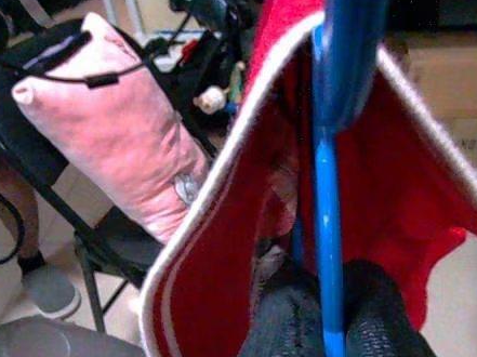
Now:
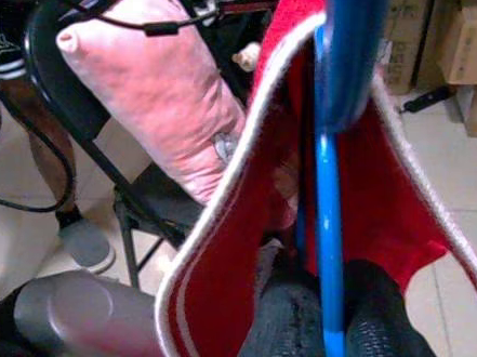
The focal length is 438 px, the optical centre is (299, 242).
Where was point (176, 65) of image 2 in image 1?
[133, 112]
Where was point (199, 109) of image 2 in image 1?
[158, 153]
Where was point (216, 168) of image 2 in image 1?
[178, 208]
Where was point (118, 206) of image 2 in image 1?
[80, 250]
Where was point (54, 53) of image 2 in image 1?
[10, 105]
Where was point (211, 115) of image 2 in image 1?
[170, 157]
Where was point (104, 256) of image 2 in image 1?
[69, 301]
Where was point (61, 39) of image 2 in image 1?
[16, 92]
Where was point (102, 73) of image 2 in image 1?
[58, 122]
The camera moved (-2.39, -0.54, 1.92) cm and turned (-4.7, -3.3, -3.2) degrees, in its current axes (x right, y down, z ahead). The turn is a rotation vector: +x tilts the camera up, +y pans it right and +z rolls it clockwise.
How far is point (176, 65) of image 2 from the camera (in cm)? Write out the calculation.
Same point in image 1: (133, 112)
Lens distortion: small
With the camera's turn undone = (133, 112) rotated by (4.7, 3.3, 3.2) degrees = (165, 66)
Disparity in x = 165 - 176 = -11 px
Pixels from centre = 165 - 299 = -134 px
Depth = (focal length * move right - pixels from centre * move ahead) / disparity = (438 * (-2.39) - (-134) * 1.92) / (-11) = (-1046.82 - (-257.28)) / (-11) = -789.54 / (-11) = 71.8 cm
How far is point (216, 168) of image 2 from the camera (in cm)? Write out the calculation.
Same point in image 1: (178, 208)
Lens distortion: small
With the camera's turn undone = (178, 208) rotated by (4.7, 3.3, 3.2) degrees = (207, 166)
Disparity in x = 207 - 216 = -9 px, too small to triangulate
Depth: about 85.9 cm
